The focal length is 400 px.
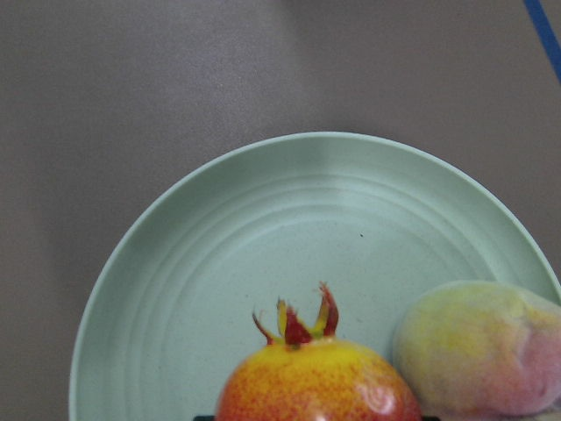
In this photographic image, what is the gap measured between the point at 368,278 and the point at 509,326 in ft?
0.242

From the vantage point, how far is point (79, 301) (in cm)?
20.7

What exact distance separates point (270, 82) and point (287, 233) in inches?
3.42

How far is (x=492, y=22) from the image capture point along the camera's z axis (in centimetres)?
23.9

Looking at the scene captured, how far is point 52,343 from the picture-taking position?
0.203 metres

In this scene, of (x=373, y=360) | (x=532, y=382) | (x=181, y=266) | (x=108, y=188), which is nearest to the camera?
(x=532, y=382)

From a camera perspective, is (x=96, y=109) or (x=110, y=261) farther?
(x=96, y=109)

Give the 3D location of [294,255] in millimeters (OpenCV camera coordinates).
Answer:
(7, 24, 206)

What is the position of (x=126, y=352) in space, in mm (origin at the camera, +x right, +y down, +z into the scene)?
(-69, 64, 180)

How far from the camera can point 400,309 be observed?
20.5cm

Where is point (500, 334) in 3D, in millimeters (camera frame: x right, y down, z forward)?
(78, 44, 143)

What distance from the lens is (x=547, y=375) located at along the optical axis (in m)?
0.136

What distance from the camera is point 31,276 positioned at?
0.680 ft

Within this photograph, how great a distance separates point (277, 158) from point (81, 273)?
0.384 ft

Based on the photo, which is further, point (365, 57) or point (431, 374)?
point (365, 57)

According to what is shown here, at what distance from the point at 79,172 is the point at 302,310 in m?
0.138

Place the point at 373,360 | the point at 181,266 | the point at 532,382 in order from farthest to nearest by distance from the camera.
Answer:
the point at 181,266 > the point at 373,360 > the point at 532,382

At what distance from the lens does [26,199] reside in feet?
0.698

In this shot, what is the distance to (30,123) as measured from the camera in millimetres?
219

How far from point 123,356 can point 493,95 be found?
0.238m

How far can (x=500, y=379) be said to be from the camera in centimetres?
13.8

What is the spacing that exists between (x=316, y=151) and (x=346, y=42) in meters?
0.078

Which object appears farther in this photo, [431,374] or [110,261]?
[110,261]
